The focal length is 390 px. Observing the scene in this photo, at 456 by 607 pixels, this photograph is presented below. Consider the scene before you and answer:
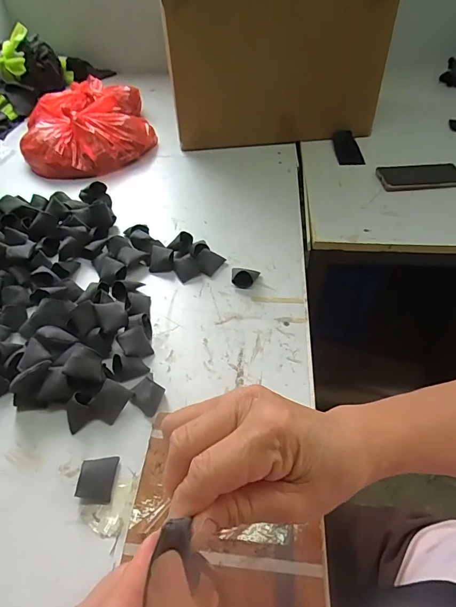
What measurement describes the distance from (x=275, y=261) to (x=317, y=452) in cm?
46.7

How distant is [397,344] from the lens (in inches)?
46.06

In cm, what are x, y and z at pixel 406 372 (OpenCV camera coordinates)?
(52.5, 20.2, 115.3)

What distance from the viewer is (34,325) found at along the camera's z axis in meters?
0.515

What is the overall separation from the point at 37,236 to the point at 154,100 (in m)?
0.661

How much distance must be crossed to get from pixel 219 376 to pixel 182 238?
263 mm

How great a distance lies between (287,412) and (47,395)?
1.168ft

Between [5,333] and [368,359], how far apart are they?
998 millimetres

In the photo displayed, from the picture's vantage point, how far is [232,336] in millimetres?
539

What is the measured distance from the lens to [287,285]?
602 mm

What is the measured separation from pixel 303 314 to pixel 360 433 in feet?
1.138

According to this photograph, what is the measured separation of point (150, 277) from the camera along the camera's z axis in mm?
629

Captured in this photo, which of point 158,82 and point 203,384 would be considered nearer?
point 203,384

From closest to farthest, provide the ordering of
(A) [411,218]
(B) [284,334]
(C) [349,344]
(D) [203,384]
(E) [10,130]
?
(D) [203,384] → (B) [284,334] → (A) [411,218] → (E) [10,130] → (C) [349,344]

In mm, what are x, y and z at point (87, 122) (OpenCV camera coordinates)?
(-307, -395, 855)

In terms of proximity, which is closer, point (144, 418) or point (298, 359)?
point (144, 418)

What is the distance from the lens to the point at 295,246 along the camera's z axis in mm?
692

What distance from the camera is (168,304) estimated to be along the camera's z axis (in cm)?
58.3

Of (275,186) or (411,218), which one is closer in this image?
(411,218)

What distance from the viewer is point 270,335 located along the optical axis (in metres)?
0.538

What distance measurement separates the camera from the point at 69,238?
630mm

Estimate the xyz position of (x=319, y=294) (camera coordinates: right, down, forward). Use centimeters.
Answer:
(25.8, -2.5, 110.1)

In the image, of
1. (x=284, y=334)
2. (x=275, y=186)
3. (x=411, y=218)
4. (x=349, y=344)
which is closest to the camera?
(x=284, y=334)
